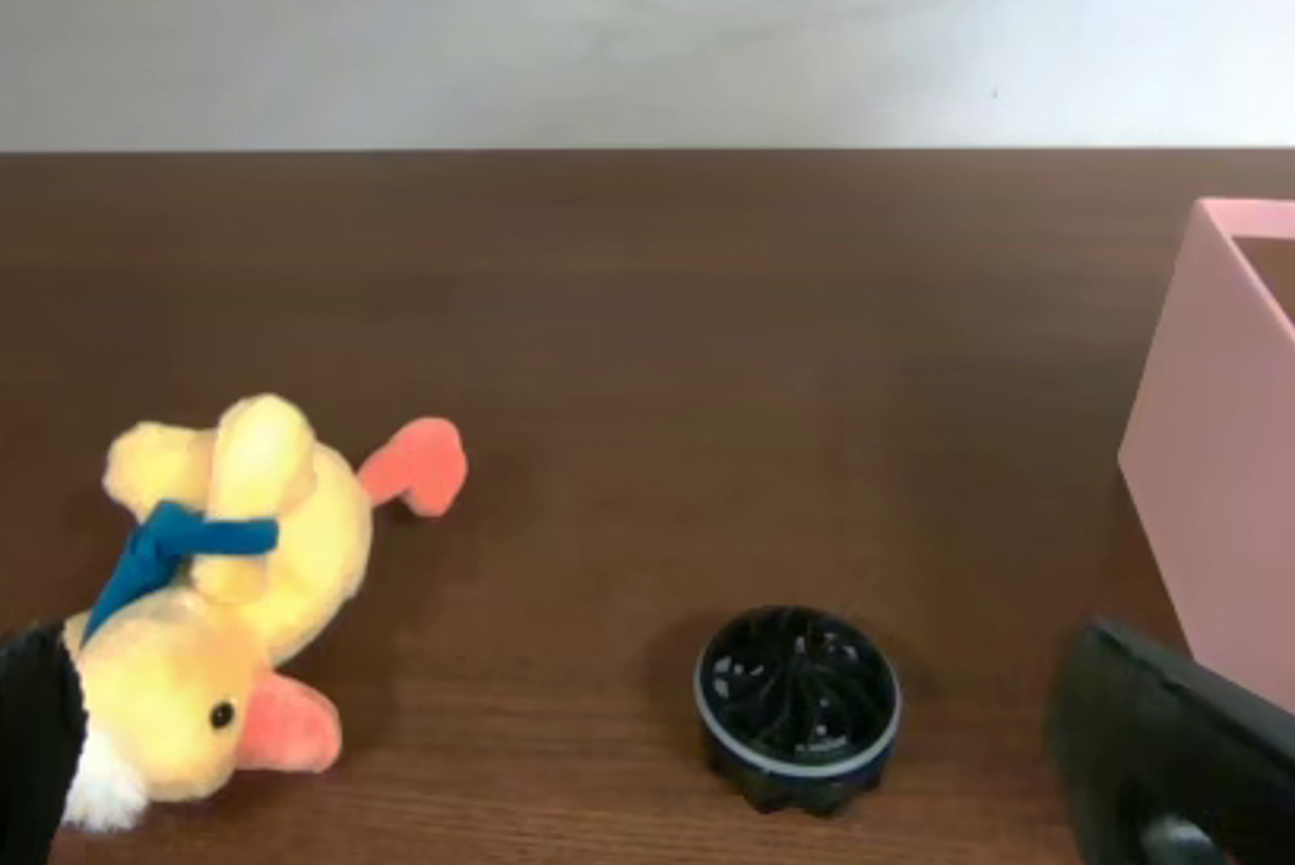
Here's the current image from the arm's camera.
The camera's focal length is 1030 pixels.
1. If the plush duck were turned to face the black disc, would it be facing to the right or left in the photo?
right
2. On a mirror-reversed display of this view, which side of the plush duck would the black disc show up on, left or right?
left
